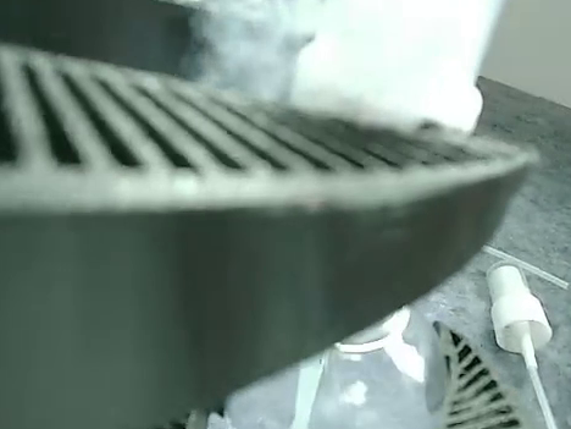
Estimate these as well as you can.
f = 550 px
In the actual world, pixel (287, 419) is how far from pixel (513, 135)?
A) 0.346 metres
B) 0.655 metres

A)

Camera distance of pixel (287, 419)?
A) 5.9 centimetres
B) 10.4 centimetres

B)

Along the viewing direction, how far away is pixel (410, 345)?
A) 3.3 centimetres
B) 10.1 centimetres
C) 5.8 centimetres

B)

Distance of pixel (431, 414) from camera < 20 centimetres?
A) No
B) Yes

B)

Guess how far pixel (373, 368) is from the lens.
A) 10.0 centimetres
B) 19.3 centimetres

A)

